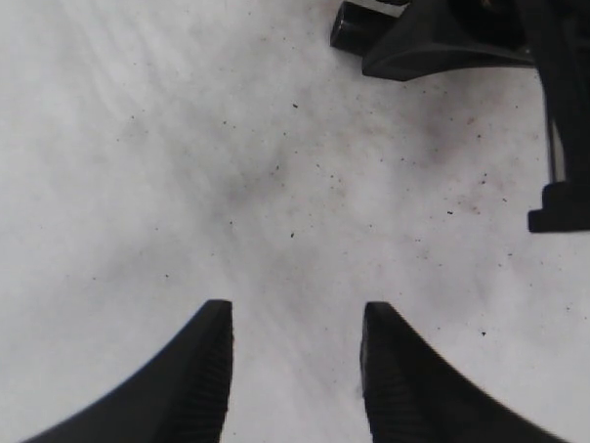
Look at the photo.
### In terms of depth, which comes first from the camera: pixel (x=206, y=376) or pixel (x=199, y=77)?
pixel (x=206, y=376)

### Estimate the distance that separates pixel (x=152, y=40) and pixel (x=206, y=376). (Unit: millimeters) A rough figure will do. Digits only.
142

### depth from camera for pixel (x=356, y=347)
(Unit: millimeters) A rough figure will do. Digits only.
198

